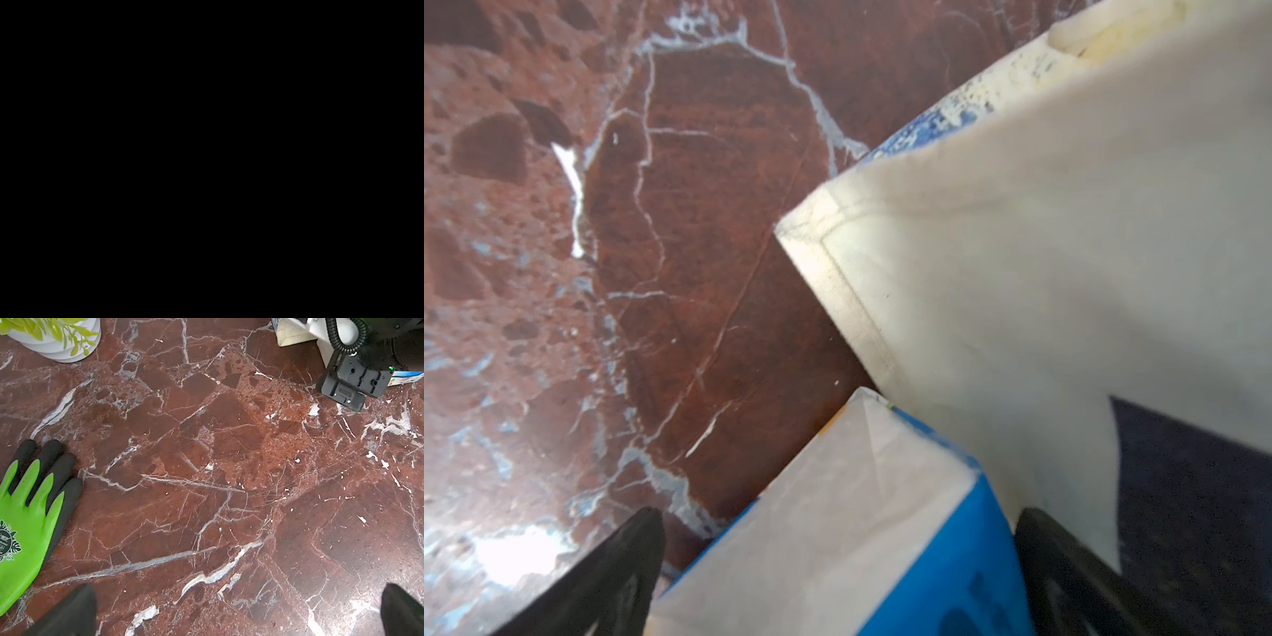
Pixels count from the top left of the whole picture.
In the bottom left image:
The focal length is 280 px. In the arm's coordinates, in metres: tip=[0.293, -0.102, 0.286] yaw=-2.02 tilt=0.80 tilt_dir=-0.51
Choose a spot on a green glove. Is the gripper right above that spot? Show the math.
Green glove: pixel (4, 535)
Spot straight below the gripper: (228, 559)
Error right in the picture ~ -0.263 m
Error up in the picture ~ 0.027 m
Picture right, in the arm's axes = (cos(yaw), sin(yaw)) = (cos(-2.02), sin(-2.02)) = (-0.434, -0.901)
Picture up, in the arm's axes = (-sin(yaw), cos(yaw)) = (0.901, -0.434)
Move = error right * picture right + error up * picture up = -0.263 * (-0.434, -0.901) + 0.027 * (0.901, -0.434) = (0.138, 0.225) m
Goal = tip + move = (0.293, -0.102) + (0.138, 0.225) = (0.431, 0.123) m
Distance to move = sqrt(0.138**2 + 0.225**2) = 0.264 m
Lined up (within 0.02 m)? 0.264 >= 0.02, so no
